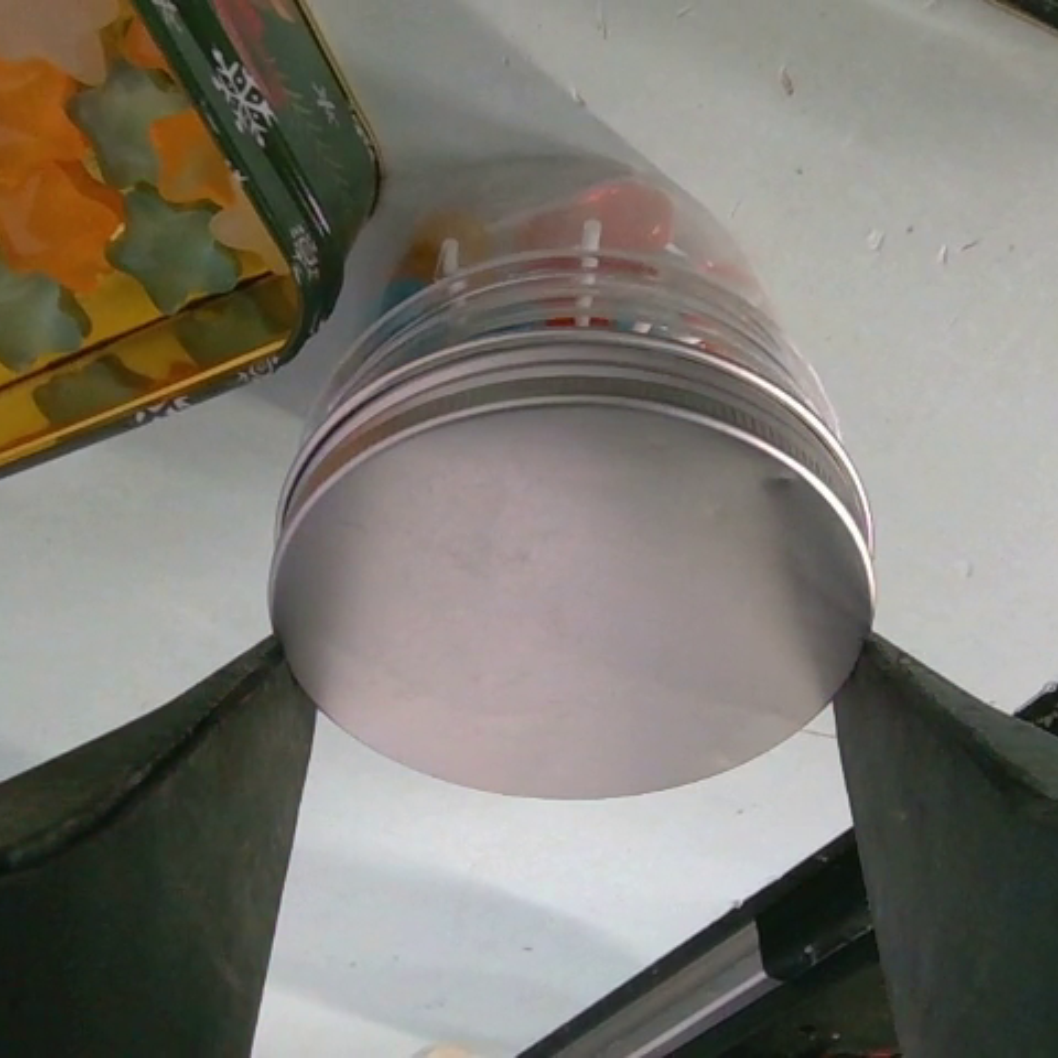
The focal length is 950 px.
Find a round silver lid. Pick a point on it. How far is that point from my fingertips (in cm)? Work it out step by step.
Where the fingertips would meet: pixel (581, 644), depth ≈ 14.9 cm
Round silver lid: pixel (574, 605), depth ≈ 12.1 cm
Ahead = object depth − fingertip depth = 12.1 − 14.9 = -2.8 cm
Right of the fingertips ≈ -0.1 cm
Down from the fingertips ≈ -0.8 cm
Straight-line distance = √(ahead² + right² + down²) = √((-2.8)² + (-0.1)² + (-0.8)²) = 2.9 cm
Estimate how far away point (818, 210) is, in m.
0.17
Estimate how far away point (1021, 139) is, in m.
0.16
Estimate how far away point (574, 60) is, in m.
0.15
